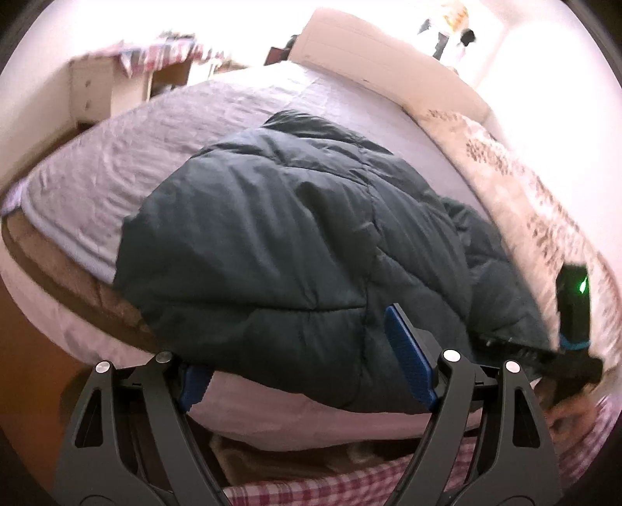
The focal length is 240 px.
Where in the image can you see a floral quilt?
(525, 187)

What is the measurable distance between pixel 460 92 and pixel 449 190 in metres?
1.712

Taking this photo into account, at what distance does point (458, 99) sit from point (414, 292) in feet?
7.512

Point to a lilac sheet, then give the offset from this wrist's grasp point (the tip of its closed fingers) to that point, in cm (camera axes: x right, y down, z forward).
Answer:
[156,148], offset (-20.4, -17.1, 11.9)

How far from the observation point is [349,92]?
1098mm

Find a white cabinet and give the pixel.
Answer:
(93, 93)

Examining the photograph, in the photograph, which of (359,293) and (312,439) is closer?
(359,293)

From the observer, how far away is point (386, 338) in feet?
0.359

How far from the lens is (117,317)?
0.127 metres

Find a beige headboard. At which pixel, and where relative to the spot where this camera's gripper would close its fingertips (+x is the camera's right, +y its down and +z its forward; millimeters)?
(369, 58), offset (498, -1567, 1269)

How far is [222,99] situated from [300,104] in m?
0.232

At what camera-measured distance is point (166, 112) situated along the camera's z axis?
32.5cm

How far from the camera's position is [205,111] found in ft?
1.182

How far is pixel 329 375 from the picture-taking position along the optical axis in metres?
0.093

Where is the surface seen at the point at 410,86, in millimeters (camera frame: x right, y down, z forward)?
(860, -1362, 1503)

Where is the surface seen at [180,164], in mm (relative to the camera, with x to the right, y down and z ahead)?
(-154, -104, 245)

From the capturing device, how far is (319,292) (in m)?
0.103

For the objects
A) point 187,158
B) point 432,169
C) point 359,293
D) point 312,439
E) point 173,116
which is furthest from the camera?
point 432,169

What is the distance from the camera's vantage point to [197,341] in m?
0.075

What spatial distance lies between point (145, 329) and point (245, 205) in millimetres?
122

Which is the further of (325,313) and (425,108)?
(425,108)
